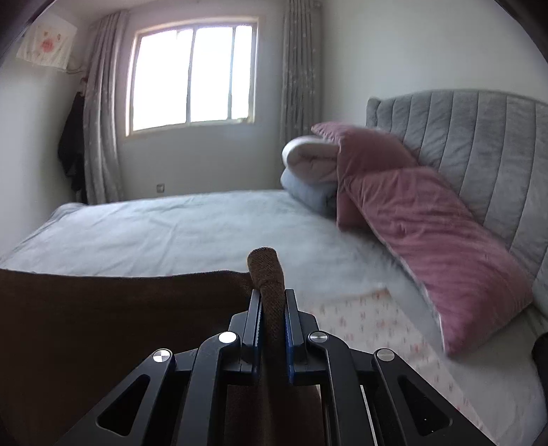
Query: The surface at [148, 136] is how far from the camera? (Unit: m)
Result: 1.790 m
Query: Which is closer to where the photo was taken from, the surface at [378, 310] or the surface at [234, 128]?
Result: the surface at [378, 310]
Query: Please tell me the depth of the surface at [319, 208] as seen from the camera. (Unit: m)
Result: 0.892 m
